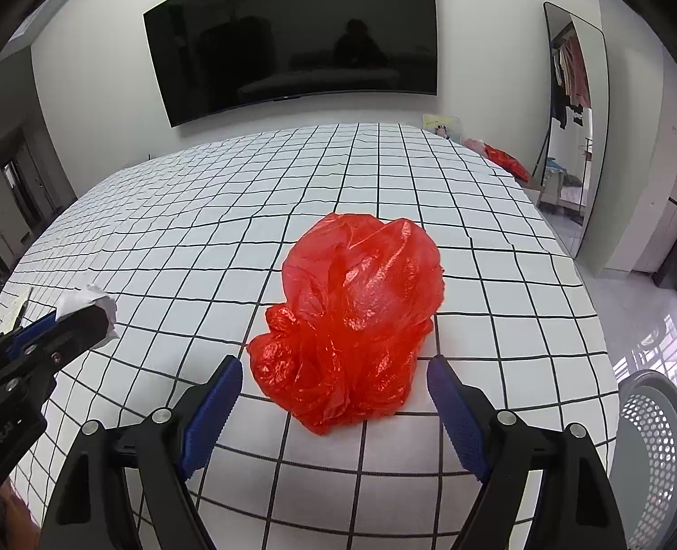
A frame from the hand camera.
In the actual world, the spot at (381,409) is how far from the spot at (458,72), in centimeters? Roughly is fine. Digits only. 142
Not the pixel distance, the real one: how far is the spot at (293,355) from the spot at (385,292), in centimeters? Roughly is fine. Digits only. 4
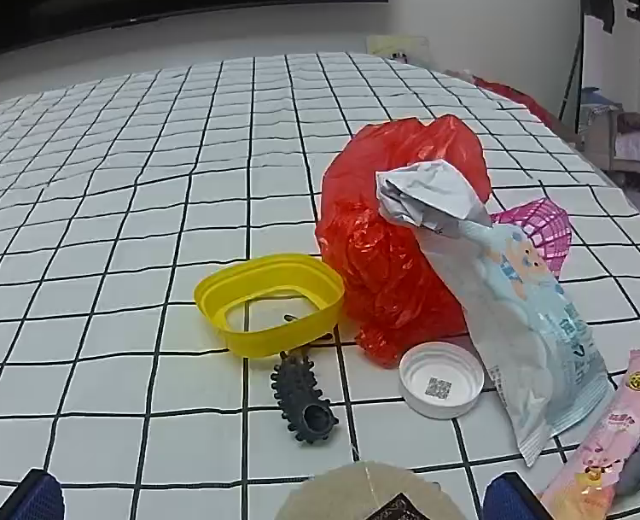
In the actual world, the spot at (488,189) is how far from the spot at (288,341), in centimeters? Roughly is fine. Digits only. 12
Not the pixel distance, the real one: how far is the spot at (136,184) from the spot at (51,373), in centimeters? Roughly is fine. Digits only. 21
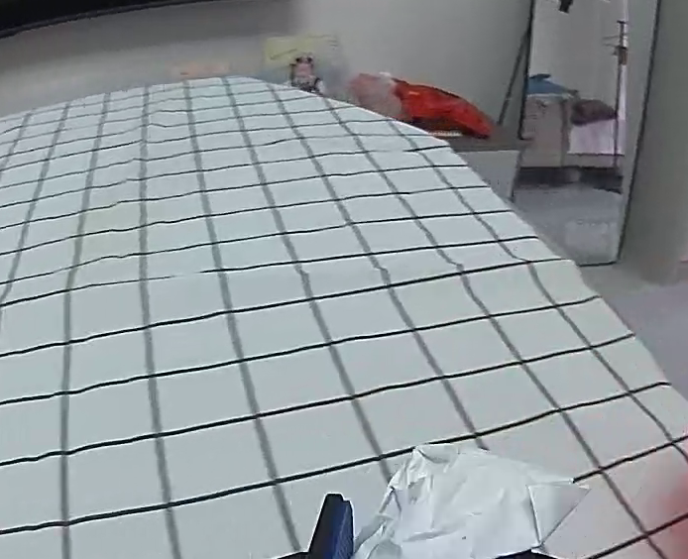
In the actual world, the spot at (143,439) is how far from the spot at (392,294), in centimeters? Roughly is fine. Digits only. 16
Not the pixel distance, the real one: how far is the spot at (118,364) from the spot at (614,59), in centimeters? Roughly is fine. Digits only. 163
